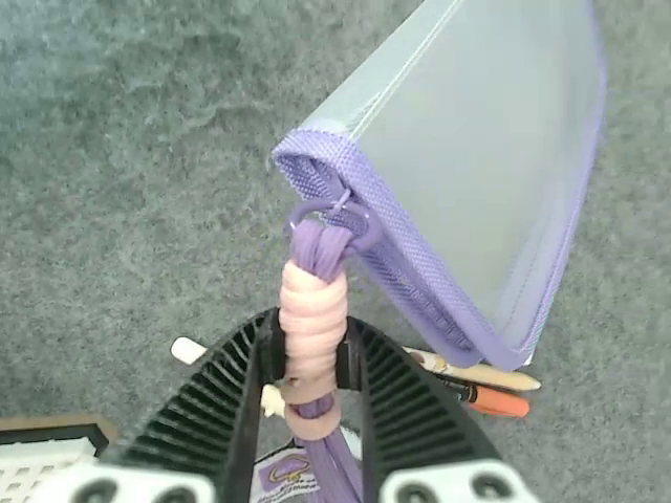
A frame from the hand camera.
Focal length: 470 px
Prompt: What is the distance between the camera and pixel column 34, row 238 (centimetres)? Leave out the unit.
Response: 23

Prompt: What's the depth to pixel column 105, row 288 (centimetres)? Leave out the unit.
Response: 24

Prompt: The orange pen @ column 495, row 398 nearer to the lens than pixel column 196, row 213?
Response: No

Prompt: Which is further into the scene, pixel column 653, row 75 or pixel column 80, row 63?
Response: pixel column 653, row 75

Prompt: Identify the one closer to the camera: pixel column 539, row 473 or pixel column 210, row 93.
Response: pixel column 210, row 93

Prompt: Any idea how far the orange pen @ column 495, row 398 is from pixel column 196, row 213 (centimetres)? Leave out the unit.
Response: 21

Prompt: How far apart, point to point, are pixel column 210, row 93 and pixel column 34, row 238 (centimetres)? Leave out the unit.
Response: 11

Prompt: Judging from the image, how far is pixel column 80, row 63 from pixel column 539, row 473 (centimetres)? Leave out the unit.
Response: 36

